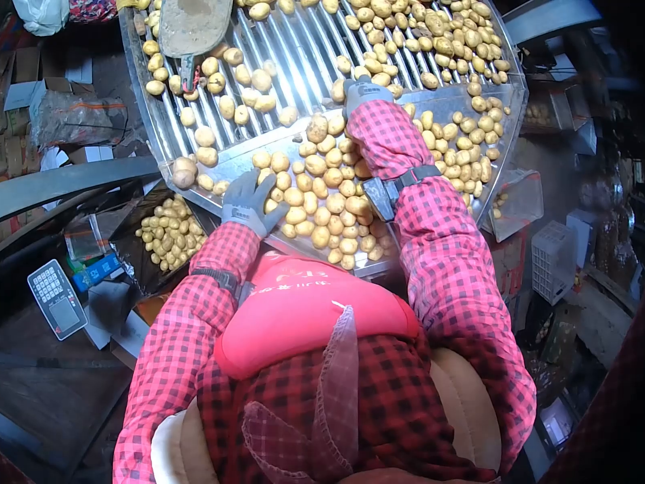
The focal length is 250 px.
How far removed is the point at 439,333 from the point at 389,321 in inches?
2.66

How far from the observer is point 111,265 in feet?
2.288

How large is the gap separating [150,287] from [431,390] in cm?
93.8

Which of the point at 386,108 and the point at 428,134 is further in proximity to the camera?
the point at 428,134

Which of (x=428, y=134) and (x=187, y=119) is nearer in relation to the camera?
(x=187, y=119)

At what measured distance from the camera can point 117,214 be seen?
895 mm

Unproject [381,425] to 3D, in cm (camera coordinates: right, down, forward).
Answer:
(3.7, 10.4, 11.1)

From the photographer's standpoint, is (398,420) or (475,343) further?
(475,343)

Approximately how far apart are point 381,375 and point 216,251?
0.359 m

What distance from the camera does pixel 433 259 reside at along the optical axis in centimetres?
29.5

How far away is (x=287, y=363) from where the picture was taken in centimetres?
17.1

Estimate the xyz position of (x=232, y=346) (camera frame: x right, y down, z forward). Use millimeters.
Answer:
(-89, 106, 222)

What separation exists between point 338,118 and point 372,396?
1.596 feet

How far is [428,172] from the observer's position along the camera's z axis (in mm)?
341

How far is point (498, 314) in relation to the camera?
21.8 centimetres

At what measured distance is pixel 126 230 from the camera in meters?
0.716

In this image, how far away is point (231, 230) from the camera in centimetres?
45.6

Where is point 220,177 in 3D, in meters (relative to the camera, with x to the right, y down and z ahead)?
(-0.232, -0.150, 0.523)

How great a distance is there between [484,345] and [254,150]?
54.0cm

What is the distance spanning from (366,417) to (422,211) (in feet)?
0.895

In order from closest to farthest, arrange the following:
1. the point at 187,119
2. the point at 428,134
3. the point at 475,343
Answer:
the point at 475,343, the point at 187,119, the point at 428,134

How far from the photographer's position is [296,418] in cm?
11.9

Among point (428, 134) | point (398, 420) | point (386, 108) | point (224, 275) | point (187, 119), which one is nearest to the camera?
point (398, 420)
